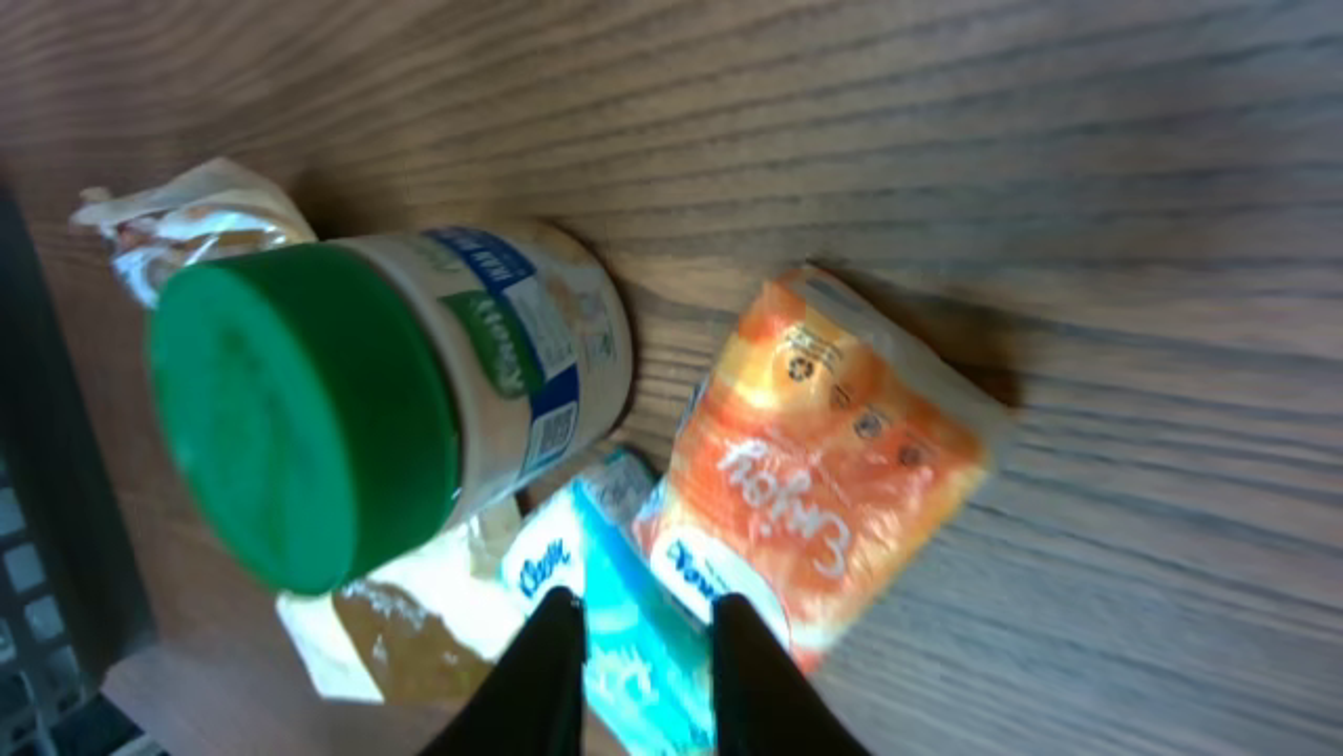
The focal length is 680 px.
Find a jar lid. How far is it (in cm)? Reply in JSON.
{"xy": [301, 381], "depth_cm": 10.9}
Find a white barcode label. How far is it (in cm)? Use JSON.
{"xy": [552, 427], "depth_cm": 14.9}
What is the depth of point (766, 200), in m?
0.15
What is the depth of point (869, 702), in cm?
17.0
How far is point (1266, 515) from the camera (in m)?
0.12
